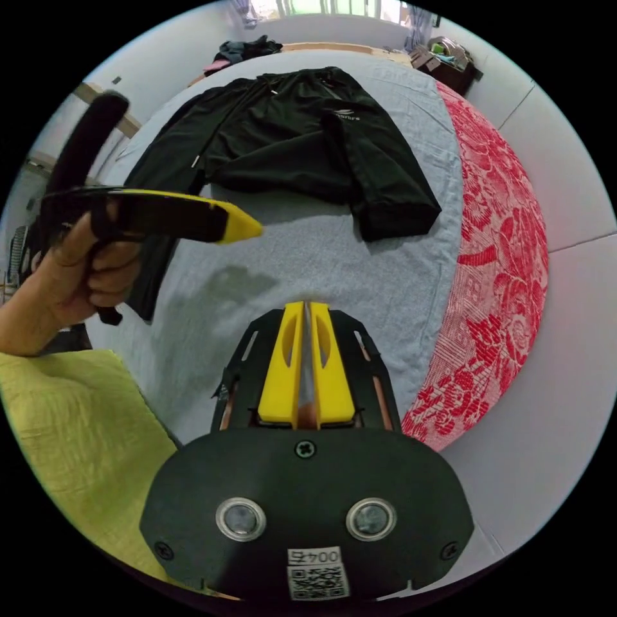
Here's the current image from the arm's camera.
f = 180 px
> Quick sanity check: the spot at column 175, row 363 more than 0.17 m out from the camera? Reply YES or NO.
YES.
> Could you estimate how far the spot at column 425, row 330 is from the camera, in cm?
27.0 cm.
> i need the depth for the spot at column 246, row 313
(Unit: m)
0.278 m.
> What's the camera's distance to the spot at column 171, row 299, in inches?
11.0 in.
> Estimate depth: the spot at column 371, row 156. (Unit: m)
0.254 m.
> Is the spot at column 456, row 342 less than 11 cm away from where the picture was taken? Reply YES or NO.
NO.
